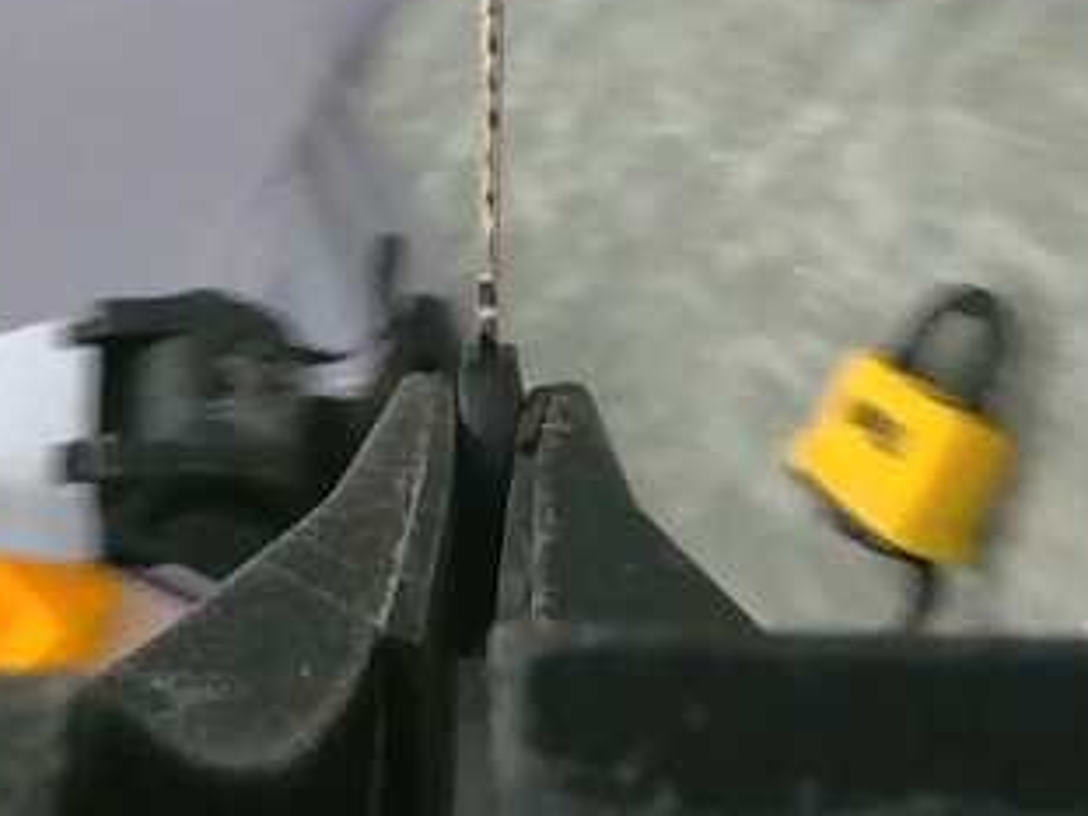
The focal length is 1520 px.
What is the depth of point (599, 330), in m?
0.528
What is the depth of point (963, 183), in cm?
40.1
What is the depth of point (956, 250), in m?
0.397
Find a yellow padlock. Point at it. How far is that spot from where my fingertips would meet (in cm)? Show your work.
Where the fingertips would meet: at (510, 412), depth ≈ 14.9 cm
Yellow padlock: at (897, 453), depth ≈ 36.1 cm
Ahead = object depth - fingertip depth = 36.1 - 14.9 = 21.2 cm
Right of the fingertips ≈ 8.4 cm
Down from the fingertips ≈ 3.6 cm
Total distance = √(ahead² + right² + down²) = √(21.2² + 8.4² + 3.6²) = 23.1 cm
